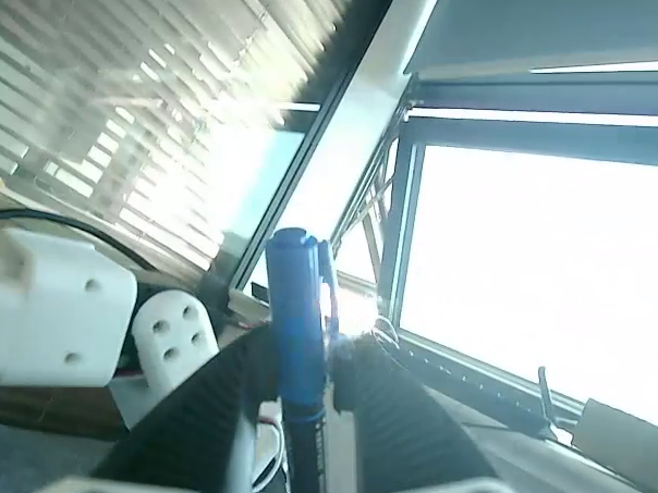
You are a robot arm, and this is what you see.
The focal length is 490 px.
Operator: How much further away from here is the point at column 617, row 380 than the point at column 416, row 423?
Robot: 26.8 inches
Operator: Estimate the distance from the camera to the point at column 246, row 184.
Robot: 33.3 inches
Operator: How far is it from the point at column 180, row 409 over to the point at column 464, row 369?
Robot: 35.3 inches
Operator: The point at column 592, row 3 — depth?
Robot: 30.5 inches
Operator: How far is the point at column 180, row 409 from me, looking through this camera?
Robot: 3.7 inches
